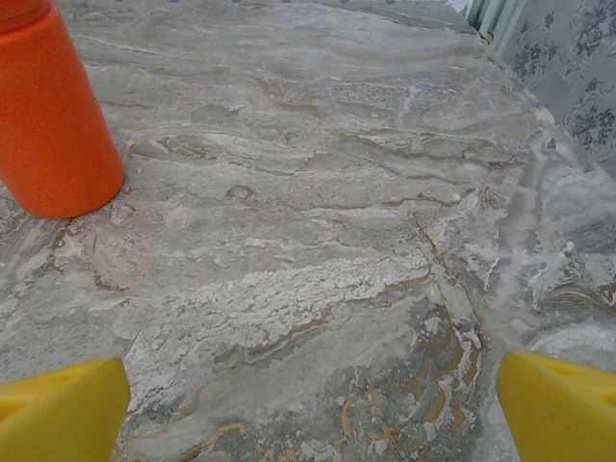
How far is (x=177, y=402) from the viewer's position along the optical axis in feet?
0.460

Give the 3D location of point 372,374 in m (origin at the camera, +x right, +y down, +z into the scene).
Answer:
(0.025, 0.058, 0.151)

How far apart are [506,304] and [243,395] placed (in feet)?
0.410

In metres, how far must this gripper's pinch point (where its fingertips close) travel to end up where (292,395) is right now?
0.059

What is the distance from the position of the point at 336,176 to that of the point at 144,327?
130 mm

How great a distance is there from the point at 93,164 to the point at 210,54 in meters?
0.168

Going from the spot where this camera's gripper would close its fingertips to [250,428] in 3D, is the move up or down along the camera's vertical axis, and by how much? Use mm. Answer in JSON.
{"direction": "down", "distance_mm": 37}

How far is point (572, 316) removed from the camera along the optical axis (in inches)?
6.82

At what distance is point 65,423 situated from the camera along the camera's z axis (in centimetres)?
7.2

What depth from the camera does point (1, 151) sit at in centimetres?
15.4

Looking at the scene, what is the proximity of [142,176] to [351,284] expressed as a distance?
13.3 cm

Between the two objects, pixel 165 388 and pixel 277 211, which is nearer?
pixel 165 388

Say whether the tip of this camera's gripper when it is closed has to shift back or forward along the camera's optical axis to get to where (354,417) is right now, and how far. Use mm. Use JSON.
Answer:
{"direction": "forward", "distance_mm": 47}

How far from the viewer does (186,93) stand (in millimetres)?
268

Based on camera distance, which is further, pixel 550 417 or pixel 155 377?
pixel 155 377

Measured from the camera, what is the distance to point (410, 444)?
0.447 feet

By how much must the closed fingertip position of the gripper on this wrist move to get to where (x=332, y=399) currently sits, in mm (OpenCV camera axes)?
(8, 30, 51)

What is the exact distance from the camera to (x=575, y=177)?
0.773ft

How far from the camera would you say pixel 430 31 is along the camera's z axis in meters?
0.360

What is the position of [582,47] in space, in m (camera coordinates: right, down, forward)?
(0.238, -0.160, 0.324)

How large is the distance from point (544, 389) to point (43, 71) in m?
0.189

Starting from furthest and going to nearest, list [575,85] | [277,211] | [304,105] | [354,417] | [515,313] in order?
[575,85]
[304,105]
[277,211]
[515,313]
[354,417]

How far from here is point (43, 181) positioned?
170mm

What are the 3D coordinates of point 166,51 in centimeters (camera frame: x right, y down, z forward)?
(-11.6, -14.6, 30.3)

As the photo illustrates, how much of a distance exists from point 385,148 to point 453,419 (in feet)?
0.525

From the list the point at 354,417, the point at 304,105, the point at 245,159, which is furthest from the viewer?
the point at 304,105
